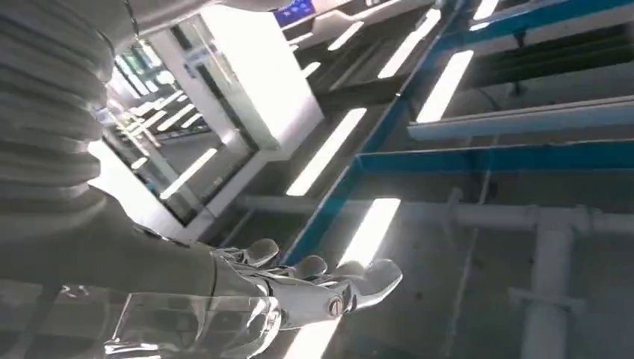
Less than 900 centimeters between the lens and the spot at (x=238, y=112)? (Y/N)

Y

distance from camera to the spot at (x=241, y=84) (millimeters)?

approx. 3341 millimeters

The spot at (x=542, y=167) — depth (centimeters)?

approx. 206.3 centimeters

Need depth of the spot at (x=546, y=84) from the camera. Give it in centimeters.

approx. 286.5 centimeters

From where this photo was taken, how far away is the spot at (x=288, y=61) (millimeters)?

approx. 3774 millimeters

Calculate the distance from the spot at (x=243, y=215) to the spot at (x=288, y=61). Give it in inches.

approx. 72.8 inches

